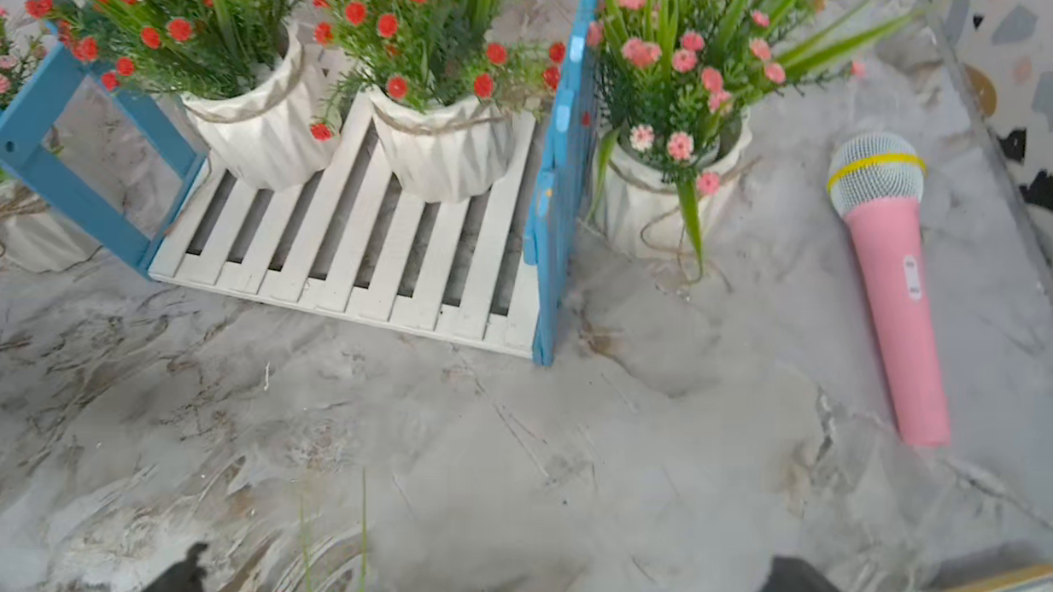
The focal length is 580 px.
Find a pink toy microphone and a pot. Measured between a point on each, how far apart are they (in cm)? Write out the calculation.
Pink toy microphone: pixel (874, 187), depth ~ 34.2 cm
Pot: pixel (254, 126), depth ~ 36.0 cm
Gap across the image ~ 37.8 cm
Depth gap = 36.0 - 34.2 = 1.8 cm
Straight-line distance = sqrt(gap across the image**2 + depth gap**2) = sqrt(37.8**2 + 1.8**2) = 37.8 cm
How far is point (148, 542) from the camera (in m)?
0.332
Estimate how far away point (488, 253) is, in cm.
37.3
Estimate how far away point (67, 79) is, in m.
0.316
